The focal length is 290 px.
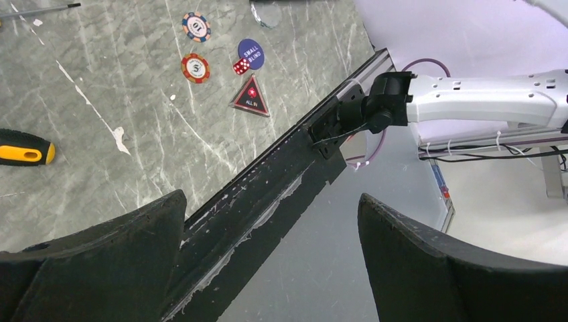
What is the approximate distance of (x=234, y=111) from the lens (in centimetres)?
42.3

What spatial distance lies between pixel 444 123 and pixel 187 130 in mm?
675

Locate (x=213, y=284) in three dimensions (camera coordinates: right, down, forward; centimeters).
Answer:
(-9.0, 15.7, 37.1)

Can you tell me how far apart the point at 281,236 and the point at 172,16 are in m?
0.35

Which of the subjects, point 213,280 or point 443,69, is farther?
point 443,69

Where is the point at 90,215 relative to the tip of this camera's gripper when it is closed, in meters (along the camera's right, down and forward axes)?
(-0.193, 0.037, 0.147)

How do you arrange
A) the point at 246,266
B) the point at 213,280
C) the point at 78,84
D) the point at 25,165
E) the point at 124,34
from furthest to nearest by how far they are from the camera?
the point at 246,266, the point at 213,280, the point at 124,34, the point at 78,84, the point at 25,165

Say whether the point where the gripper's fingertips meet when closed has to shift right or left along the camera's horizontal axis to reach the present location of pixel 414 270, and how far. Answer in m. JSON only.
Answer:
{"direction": "right", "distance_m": 0.045}

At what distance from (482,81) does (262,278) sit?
0.42 meters

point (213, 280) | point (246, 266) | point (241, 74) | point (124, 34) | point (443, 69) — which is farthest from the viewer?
point (443, 69)

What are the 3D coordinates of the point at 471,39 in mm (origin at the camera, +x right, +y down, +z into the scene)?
(410, -266, 621)

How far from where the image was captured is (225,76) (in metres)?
0.42

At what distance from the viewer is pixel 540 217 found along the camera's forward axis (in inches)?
36.64

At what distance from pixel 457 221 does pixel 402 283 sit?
1109mm

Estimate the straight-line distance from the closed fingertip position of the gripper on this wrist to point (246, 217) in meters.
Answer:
0.28

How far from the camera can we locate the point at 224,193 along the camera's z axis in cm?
40.0

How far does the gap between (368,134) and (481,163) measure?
1.678 feet

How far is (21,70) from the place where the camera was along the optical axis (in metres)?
0.27

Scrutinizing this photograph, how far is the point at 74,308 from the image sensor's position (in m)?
0.07

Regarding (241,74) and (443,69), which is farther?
(443,69)

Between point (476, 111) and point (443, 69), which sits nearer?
point (476, 111)

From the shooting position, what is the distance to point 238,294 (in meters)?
0.39

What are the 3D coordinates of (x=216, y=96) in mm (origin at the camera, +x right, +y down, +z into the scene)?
(-94, -93, 405)

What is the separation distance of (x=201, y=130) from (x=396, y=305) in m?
0.34

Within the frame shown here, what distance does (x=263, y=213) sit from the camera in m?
0.44

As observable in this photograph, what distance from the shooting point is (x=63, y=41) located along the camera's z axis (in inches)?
11.58

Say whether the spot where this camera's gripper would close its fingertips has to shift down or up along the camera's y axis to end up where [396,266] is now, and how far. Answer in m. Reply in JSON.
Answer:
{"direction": "down", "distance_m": 0.018}
